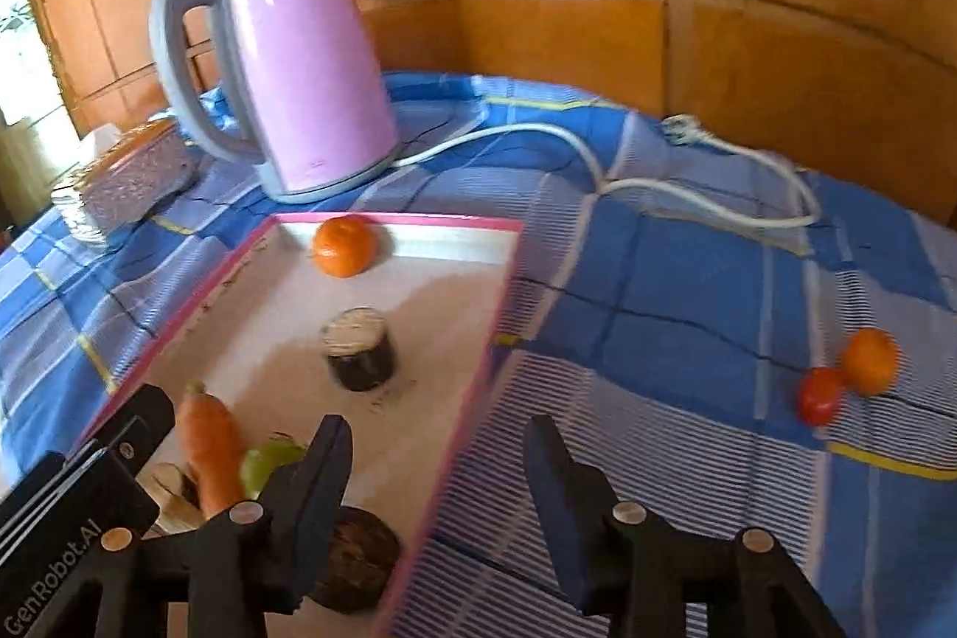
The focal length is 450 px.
Suppose the red tomato at (820, 393) slid a tiny bit left within the picture. Would its on-screen distance from the orange at (345, 243) grow?
No
Compared with the orange at (345, 243), does the red tomato at (820, 393) need the focus ring turned more toward minimum focus?
Yes
To spot the blue checked cloth at (665, 336) near the end of an edge-to-edge sweep of the photo, should the sweep begin at the right or left edge?
Left
If you moved straight from the lens to each object at the same pace, which trip, to the orange at (345, 243) or the red tomato at (820, 393), would be quicker?
The red tomato
If a detector's box for the orange at (345, 243) landed squarely on the red tomato at (820, 393), is the box displaced to the left or right of where it belongs?
Right
